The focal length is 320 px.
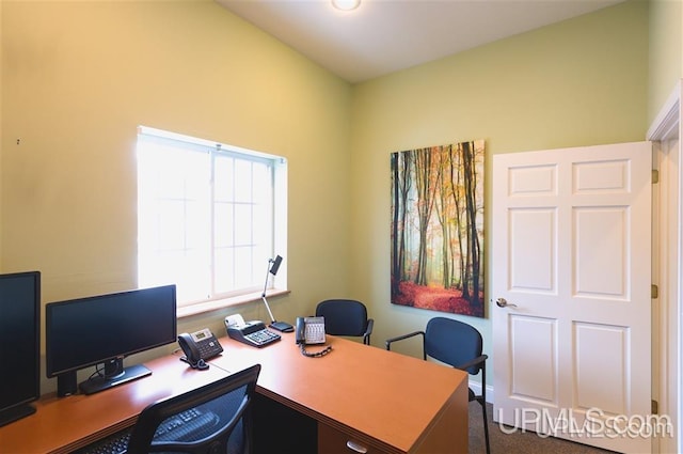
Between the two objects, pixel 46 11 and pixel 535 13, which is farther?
pixel 535 13

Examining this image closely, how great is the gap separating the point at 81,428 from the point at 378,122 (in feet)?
10.2

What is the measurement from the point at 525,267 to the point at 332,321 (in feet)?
5.28

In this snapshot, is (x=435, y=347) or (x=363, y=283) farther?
(x=363, y=283)

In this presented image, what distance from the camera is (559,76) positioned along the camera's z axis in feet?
7.97

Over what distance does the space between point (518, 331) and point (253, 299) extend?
2.01 m

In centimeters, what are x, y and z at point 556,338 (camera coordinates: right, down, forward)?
(153, 79, 229)

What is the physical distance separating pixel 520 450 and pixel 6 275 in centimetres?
294

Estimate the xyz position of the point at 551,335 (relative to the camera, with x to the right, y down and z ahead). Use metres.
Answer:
(1.50, 0.78, 2.31)

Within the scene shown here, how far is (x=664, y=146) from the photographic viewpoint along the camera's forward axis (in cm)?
202

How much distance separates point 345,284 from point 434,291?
3.16 feet

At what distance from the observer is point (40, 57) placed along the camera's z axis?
59.1 inches

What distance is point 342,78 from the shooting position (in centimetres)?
337

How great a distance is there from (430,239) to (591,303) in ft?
4.06

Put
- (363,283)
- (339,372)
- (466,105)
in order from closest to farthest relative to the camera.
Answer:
(339,372) → (466,105) → (363,283)

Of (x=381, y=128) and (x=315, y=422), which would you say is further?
(x=381, y=128)

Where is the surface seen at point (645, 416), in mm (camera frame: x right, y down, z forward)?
(1938, 1206, 2057)

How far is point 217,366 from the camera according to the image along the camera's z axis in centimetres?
177

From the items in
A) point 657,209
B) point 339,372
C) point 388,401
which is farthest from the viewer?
point 657,209

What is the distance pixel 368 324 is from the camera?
2715mm

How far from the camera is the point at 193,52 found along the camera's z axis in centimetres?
209

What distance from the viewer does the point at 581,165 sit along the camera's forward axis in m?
2.21

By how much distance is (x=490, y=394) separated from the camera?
2.70 metres
